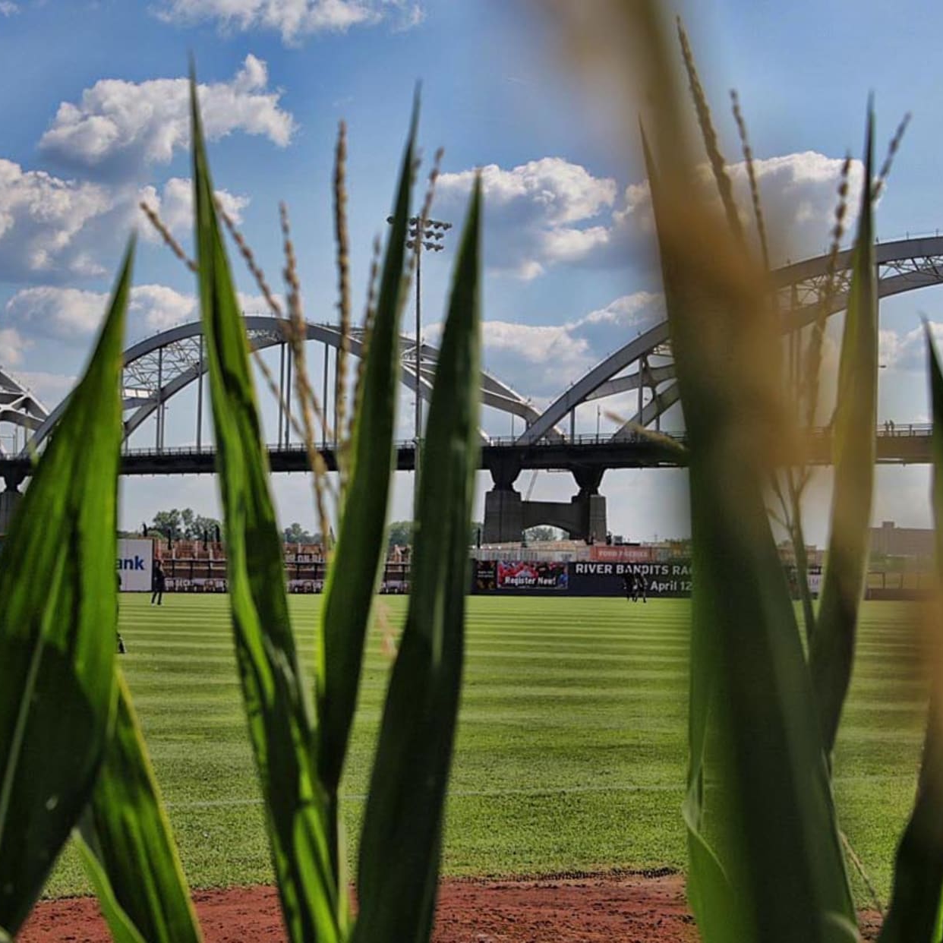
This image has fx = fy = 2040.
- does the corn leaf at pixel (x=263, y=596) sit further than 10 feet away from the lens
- No.
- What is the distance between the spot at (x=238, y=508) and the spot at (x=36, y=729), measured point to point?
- ~0.9 feet.
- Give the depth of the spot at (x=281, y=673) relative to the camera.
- ~4.9 feet.
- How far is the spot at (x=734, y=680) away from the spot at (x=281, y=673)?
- ~1.5 feet.
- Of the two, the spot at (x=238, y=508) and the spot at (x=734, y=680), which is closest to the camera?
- The spot at (x=734, y=680).
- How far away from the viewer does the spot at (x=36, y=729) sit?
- ~4.6 feet.
